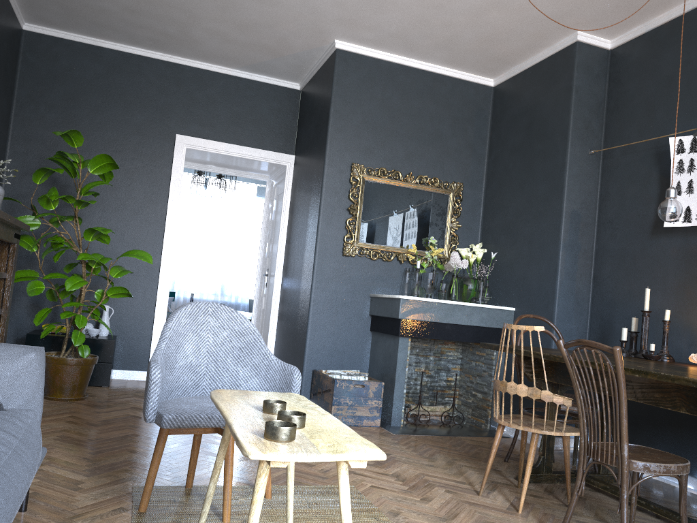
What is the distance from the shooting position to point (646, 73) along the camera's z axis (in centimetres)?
414

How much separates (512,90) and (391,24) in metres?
1.27

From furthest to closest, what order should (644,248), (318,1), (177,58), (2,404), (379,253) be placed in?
(177,58)
(379,253)
(318,1)
(644,248)
(2,404)

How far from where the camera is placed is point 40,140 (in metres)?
5.25

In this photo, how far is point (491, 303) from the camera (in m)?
5.09

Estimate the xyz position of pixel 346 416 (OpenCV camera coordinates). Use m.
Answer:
(-0.02, 1.04, 4.30)

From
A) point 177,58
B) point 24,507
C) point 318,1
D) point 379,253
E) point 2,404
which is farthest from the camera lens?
point 177,58

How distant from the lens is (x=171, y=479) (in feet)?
8.90

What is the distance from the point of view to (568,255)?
14.3ft

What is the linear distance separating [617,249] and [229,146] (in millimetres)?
3537

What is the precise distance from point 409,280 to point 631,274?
1707 millimetres

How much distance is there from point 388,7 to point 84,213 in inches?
124

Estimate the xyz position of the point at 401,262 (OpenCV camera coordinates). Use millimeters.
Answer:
(442, -72, 5062)

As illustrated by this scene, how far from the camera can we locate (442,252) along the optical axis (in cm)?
522

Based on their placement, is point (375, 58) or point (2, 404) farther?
point (375, 58)

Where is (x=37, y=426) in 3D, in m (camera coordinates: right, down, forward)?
(-1.00, 0.50, 1.95)

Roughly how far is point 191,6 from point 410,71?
1850mm

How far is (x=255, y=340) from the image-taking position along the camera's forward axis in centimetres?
268

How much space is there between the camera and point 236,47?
527cm

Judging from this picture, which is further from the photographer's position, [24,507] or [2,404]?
[24,507]

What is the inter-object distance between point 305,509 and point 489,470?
0.98 metres

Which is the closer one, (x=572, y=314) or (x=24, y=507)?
(x=24, y=507)

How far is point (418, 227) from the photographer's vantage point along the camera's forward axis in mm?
5150
